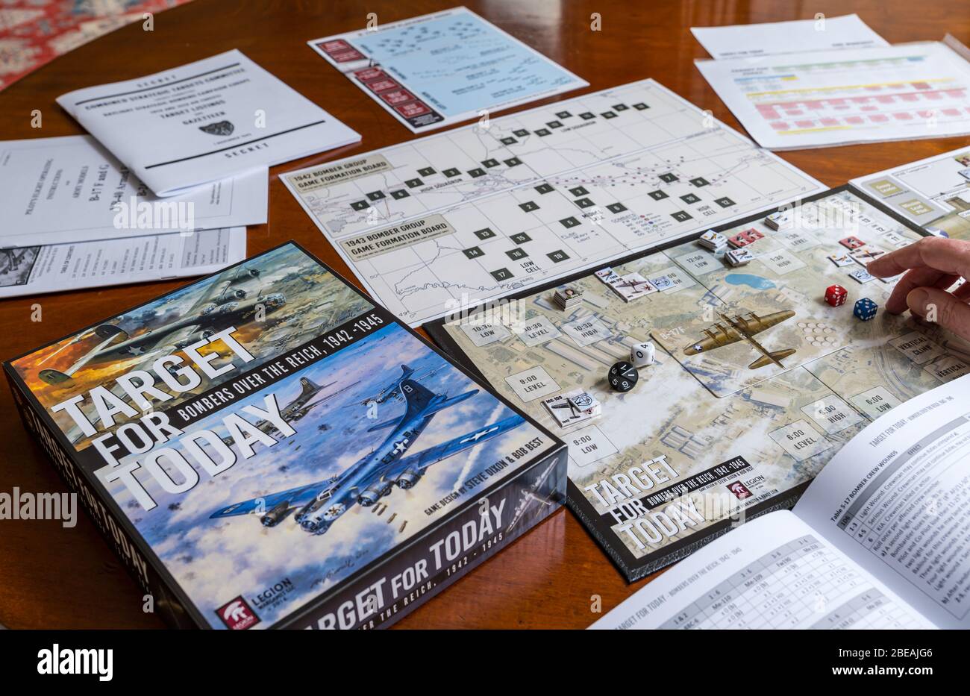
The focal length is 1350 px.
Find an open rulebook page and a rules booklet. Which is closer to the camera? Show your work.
Open rulebook page: at (765, 585), depth ~ 82.6 cm
Rules booklet: at (203, 123), depth ~ 134.4 cm
Depths: 82.6 < 134.4
Closer to the camera: open rulebook page
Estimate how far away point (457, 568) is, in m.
0.864
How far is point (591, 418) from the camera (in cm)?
96.6
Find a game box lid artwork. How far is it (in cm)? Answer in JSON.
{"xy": [283, 449], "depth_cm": 87.9}
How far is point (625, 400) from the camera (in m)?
0.981
